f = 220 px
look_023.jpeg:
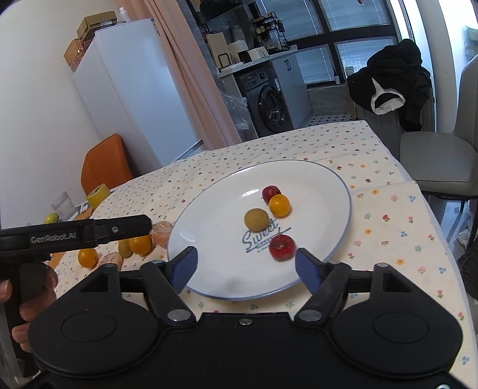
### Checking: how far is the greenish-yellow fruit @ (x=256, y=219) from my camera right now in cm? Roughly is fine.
25 centimeters

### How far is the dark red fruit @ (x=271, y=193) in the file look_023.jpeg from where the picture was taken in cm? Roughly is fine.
27 centimeters

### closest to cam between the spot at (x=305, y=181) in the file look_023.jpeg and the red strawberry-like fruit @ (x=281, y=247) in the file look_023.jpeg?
The red strawberry-like fruit @ (x=281, y=247) in the file look_023.jpeg

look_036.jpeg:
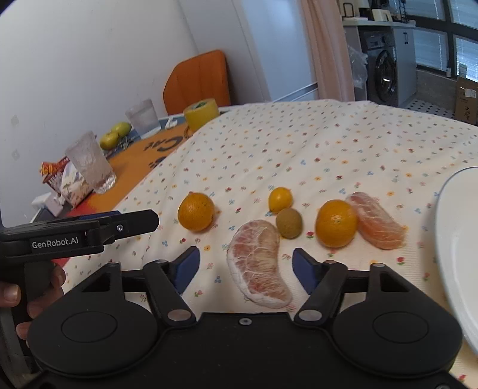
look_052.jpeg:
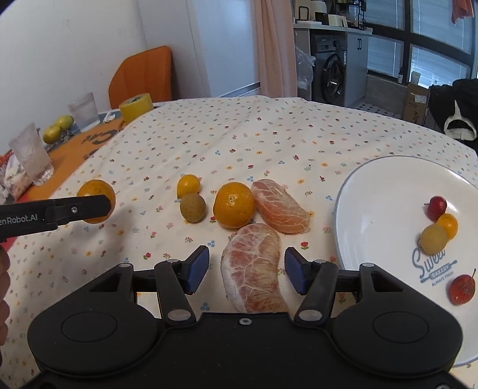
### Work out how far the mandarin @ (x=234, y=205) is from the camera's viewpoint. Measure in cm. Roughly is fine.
18 centimeters

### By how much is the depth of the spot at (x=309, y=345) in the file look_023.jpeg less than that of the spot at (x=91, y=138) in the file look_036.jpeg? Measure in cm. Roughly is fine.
32 centimeters

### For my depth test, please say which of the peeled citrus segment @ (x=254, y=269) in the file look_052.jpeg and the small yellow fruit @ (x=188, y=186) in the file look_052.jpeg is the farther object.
The small yellow fruit

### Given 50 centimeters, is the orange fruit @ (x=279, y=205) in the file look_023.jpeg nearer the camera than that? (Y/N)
Y

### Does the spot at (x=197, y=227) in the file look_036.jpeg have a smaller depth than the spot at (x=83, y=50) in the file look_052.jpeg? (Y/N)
Y

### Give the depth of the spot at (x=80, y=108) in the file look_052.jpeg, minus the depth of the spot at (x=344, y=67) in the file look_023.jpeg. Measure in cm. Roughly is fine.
-163 centimeters

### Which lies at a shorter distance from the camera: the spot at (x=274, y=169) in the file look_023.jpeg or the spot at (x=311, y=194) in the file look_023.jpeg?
The spot at (x=311, y=194) in the file look_023.jpeg

